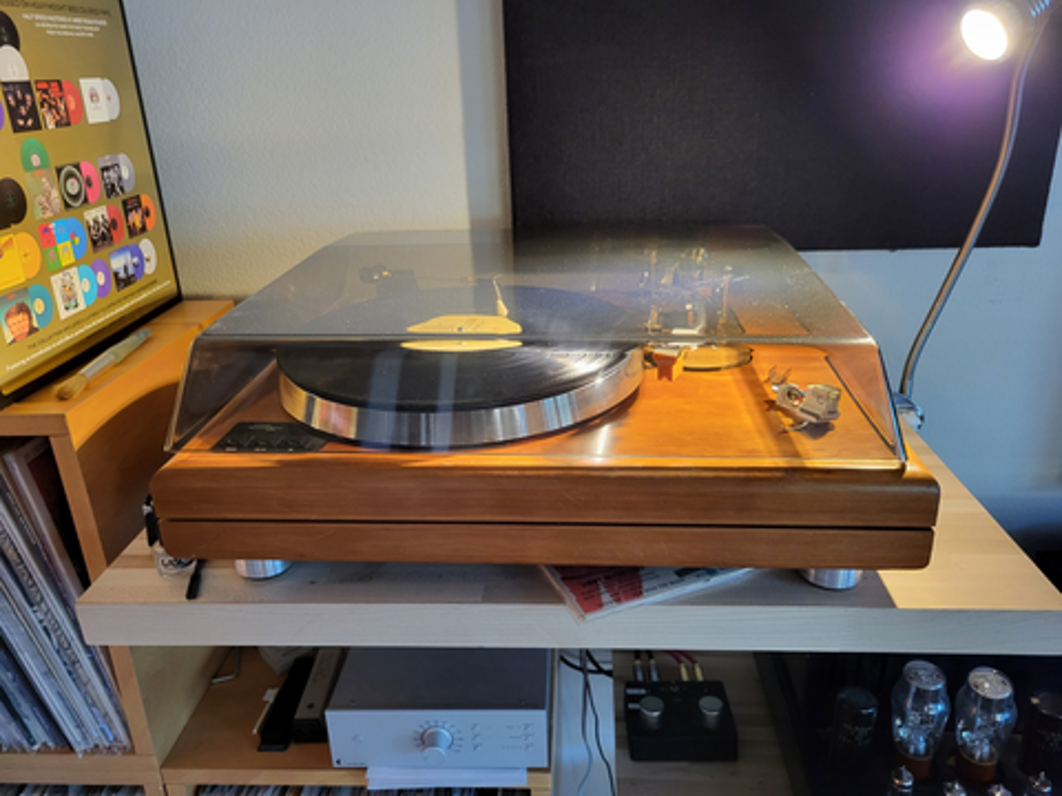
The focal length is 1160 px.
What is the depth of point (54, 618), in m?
1.060
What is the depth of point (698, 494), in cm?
83.8
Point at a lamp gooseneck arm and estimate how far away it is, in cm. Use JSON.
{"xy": [974, 228], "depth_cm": 102.1}
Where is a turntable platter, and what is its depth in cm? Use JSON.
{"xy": [450, 390], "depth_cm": 87.8}
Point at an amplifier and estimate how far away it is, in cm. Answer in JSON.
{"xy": [441, 708], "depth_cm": 107.1}
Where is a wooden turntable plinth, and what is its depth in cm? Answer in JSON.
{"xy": [571, 491], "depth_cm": 84.1}
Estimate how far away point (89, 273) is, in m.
1.092
